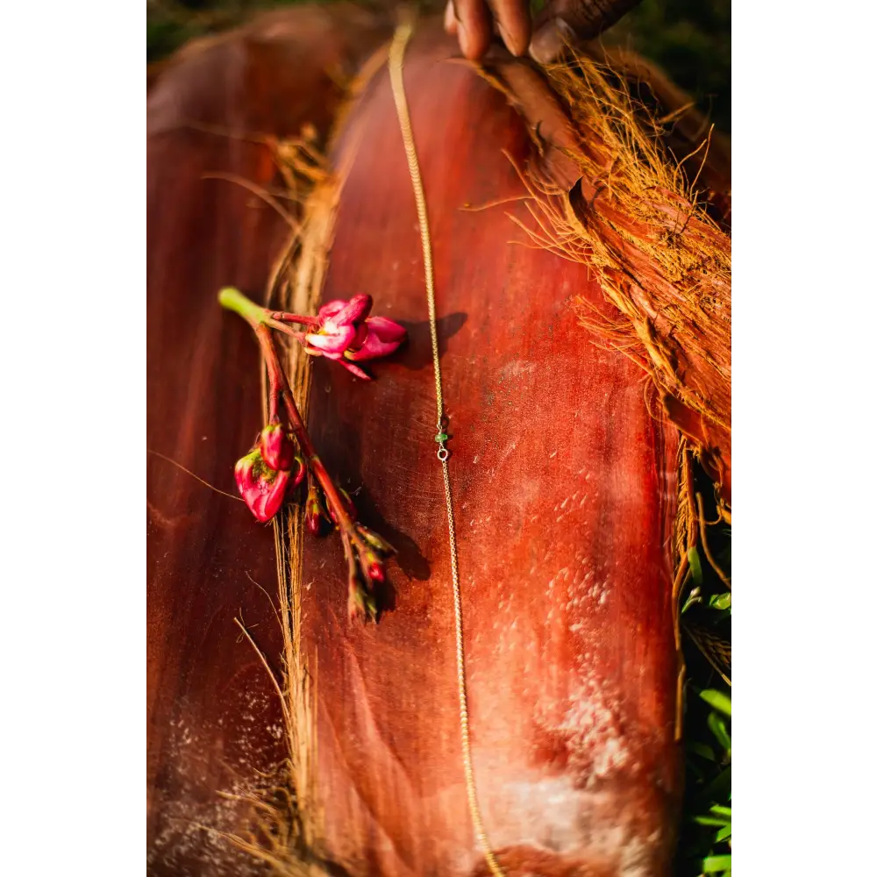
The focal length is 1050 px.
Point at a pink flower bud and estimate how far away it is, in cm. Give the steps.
Position in the image: (260, 485)
Edge pixels: (247, 454), (274, 516)
Span in pixels = √((274 − 247)² + (516 − 454)²) = 68 px
True span ≈ 2.2 cm
Depth = focal length × true span / span in pixels = 1050 × 2.2 / 68 = 34.0 cm
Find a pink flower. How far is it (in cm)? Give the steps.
Position in the image: (352, 334)
Edge pixels: (305, 335), (405, 335)
Span in pixels = 405 − 305 = 100 px
True span ≈ 3.4 cm
Depth = focal length × true span / span in pixels = 1050 × 3.4 / 100 = 35.7 cm
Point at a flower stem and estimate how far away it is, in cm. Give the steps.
Position in the image: (301, 429)
Edge pixels: (234, 308), (357, 545)
Span in pixels = √((357 − 234)² + (545 − 308)²) = 267 px
True span ≈ 9.1 cm
Depth = focal length × true span / span in pixels = 1050 × 9.1 / 267 = 35.8 cm
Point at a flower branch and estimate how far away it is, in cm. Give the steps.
Position in the image: (290, 430)
Edge pixels: (301, 317), (351, 616)
Span in pixels = √((351 − 301)² + (616 − 317)²) = 303 px
True span ≈ 10.3 cm
Depth = focal length × true span / span in pixels = 1050 × 10.3 / 303 = 35.7 cm
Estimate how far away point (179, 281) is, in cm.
42.3
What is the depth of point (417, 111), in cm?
41.3
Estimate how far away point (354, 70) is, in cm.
47.4
